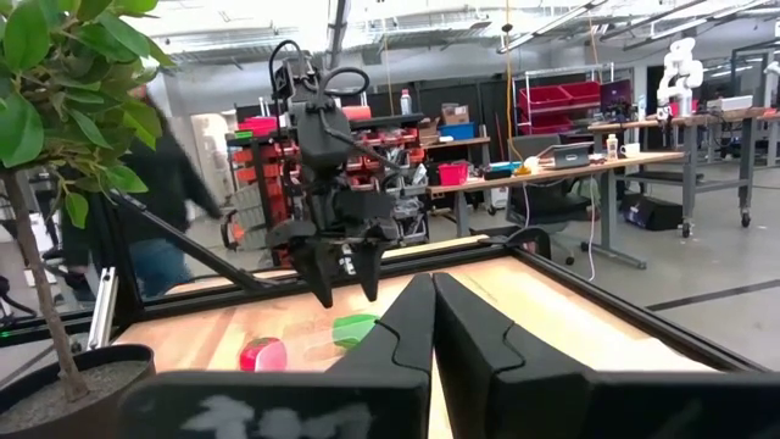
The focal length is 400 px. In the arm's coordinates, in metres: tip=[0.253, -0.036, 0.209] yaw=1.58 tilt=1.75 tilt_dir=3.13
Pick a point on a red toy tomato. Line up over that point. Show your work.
Red toy tomato: at (263, 353)
Where the gripper would land: below the image
Error right in the image: about -0.183 m
Error up in the image: about 0.314 m
Image right, in the arm's axes = (cos(yaw), sin(yaw)) = (cos(1.58), sin(1.58)) = (-0.009, 1.000)
Image up, in the arm's axes = (-sin(yaw), cos(yaw)) = (-1.000, -0.009)
Move = error right * image right + error up * image up = -0.183 * (-0.009, 1.000) + 0.314 * (-1.000, -0.009) = (-0.312, -0.186) m
New position = tip + move = (0.253, -0.036) + (-0.312, -0.186) = (-0.059, -0.222) m
Distance to move = sqrt((-0.312)^2 + (-0.186)^2) = 0.363 m
Lined up before the move (within 0.02 m)? 0.363 >= 0.02, so no
